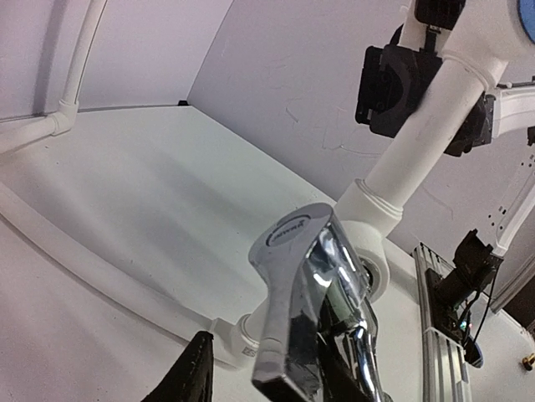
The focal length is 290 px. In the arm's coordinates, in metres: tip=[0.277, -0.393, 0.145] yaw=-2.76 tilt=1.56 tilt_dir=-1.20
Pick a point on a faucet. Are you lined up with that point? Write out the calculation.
Faucet: at (313, 293)
Going straight down, the gripper lands at: (261, 340)
Offset right in the picture ≈ 0.000 m
Offset up in the picture ≈ -0.004 m
Picture right, in the arm's axes = (cos(yaw), sin(yaw)) = (cos(-2.76), sin(-2.76)) = (-0.928, -0.372)
Picture up, in the arm's axes = (-sin(yaw), cos(yaw)) = (0.372, -0.928)
Move = offset right × picture right + offset up × picture up = 0.000 × (-0.928, -0.372) + (-0.004) × (0.372, -0.928) = (-0.001, 0.004) m
Goal = tip + move = (0.277, -0.393) + (-0.001, 0.004) = (0.276, -0.389) m
Length of the move = √((-0.001)² + 0.004²) = 0.004 m
Lined up (within 0.02 m)? 0.004 < 0.02, so yes
